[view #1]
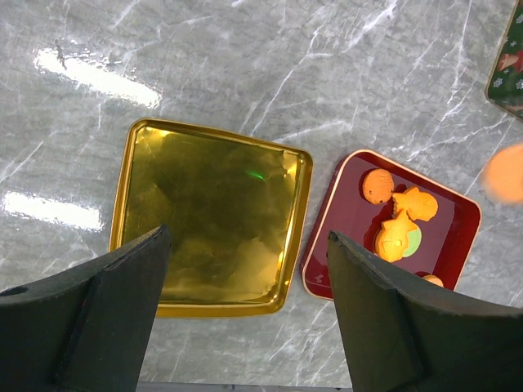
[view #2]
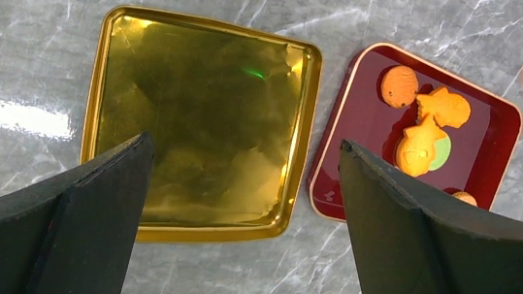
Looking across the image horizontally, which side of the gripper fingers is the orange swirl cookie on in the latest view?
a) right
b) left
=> a
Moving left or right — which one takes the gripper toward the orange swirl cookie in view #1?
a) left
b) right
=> b
